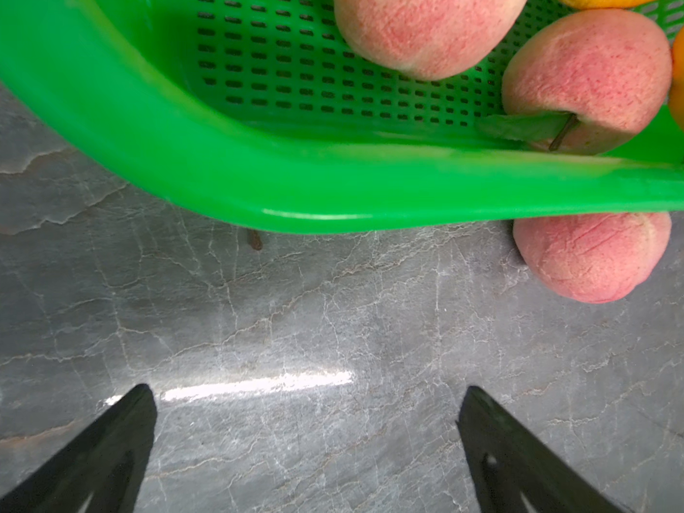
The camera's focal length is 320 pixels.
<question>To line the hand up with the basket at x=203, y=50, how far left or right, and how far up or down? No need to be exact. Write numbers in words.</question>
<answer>Forty-three millimetres left and eighty-six millimetres up</answer>
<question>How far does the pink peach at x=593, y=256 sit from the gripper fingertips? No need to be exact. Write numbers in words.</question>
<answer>One hundred seventy-four millimetres</answer>
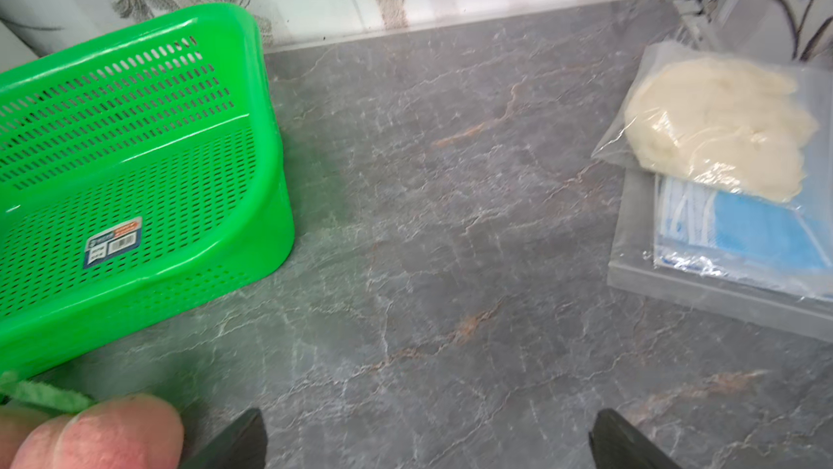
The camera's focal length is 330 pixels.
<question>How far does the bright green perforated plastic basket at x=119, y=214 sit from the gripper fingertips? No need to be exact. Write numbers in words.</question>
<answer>Four hundred six millimetres</answer>
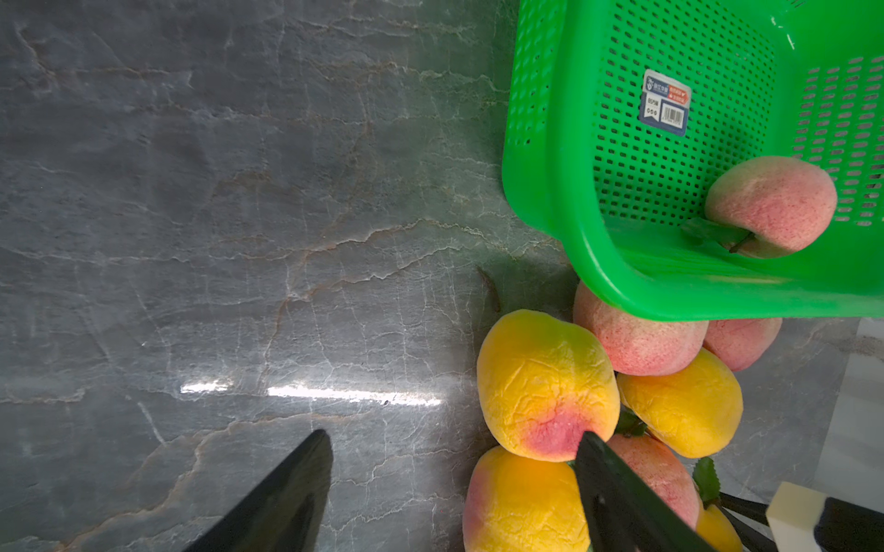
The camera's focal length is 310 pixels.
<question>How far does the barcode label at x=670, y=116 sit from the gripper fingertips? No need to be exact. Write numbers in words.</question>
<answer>Two hundred seventy-eight millimetres</answer>
